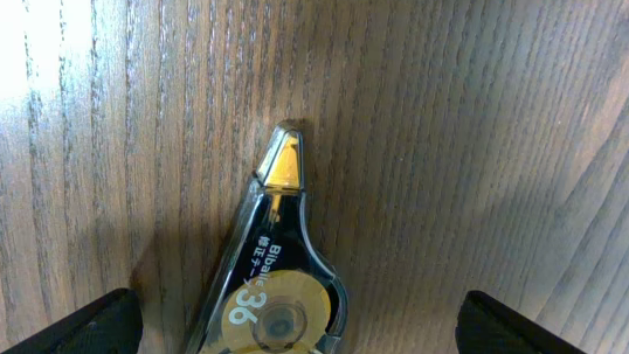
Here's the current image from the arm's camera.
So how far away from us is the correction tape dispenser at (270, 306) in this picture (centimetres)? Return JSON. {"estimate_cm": 9.7}
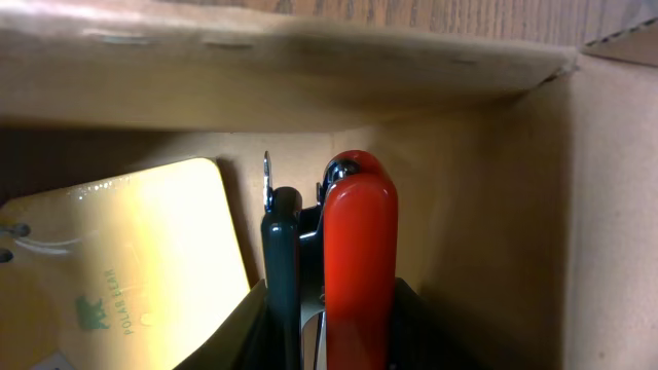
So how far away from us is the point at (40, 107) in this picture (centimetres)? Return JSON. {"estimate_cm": 7.0}
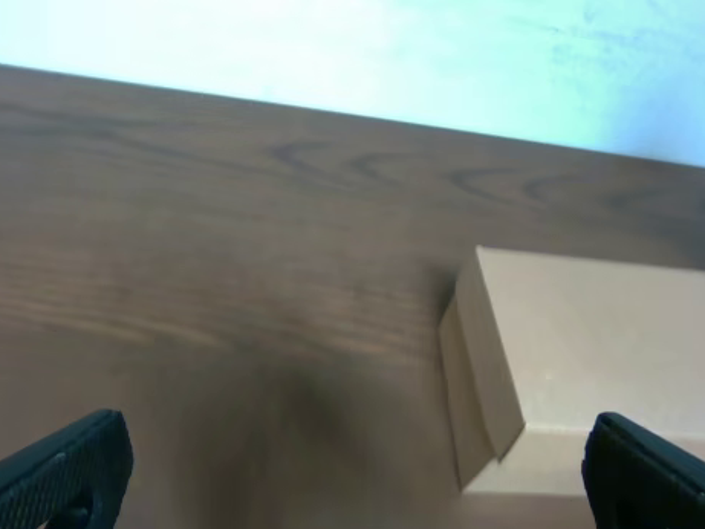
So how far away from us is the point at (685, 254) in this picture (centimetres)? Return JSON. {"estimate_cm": 53.5}
